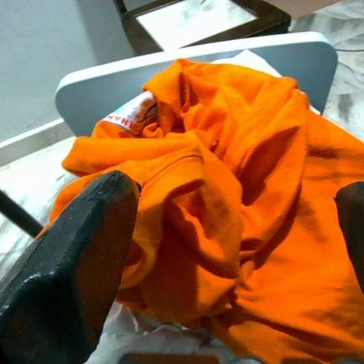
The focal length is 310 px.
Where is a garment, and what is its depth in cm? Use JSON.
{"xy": [233, 192], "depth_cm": 21.4}
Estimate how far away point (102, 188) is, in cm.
8.3
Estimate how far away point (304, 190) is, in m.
0.235
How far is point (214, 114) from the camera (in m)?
0.275
